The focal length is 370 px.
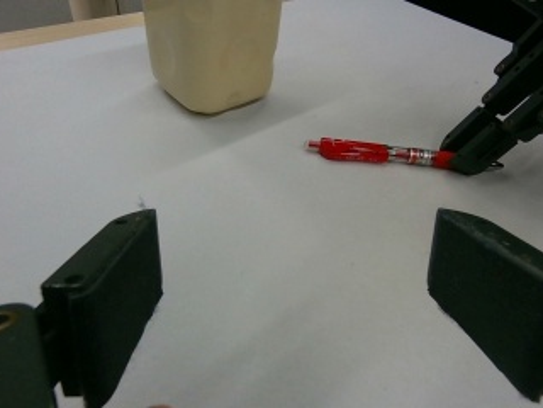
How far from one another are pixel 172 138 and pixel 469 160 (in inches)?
8.43

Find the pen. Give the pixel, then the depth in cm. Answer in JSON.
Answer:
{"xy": [377, 152], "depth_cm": 27.0}

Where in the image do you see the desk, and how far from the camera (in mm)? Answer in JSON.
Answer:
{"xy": [34, 153], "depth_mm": 243}

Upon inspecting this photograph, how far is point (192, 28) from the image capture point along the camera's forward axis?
0.240m

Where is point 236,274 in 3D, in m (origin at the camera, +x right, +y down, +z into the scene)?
(-0.018, 0.037, 0.194)

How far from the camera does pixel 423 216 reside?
0.787 ft

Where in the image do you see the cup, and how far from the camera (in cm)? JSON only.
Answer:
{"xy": [214, 51], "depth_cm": 25.1}

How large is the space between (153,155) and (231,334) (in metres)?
0.141

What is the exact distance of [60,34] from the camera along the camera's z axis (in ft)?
1.371

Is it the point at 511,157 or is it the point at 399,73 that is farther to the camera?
the point at 399,73

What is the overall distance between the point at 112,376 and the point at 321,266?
0.476 ft

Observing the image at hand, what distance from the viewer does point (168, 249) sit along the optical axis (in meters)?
0.201

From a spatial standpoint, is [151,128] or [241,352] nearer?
[241,352]

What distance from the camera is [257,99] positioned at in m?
0.312

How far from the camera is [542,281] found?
6.7 centimetres

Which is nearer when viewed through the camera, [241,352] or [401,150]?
[241,352]

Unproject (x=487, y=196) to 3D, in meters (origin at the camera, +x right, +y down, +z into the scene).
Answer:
(0.153, -0.005, 0.262)

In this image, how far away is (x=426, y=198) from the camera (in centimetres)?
25.3

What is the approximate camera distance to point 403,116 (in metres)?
0.329

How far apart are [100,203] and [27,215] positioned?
0.039 metres
